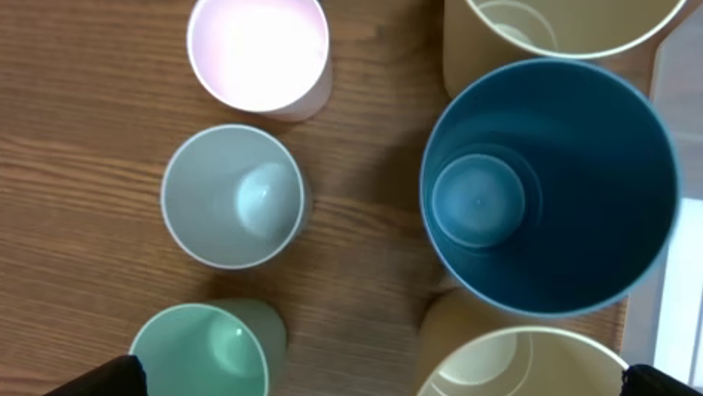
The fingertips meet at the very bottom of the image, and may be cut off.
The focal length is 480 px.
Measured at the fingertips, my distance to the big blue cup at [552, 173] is 21.2 centimeters.
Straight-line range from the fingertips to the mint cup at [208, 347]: 27.3 centimeters.
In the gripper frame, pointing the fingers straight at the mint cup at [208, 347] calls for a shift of 12.2 centimeters to the left and 15.9 centimeters down.
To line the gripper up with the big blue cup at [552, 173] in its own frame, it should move 9.5 centimeters to the right and 3.1 centimeters down.
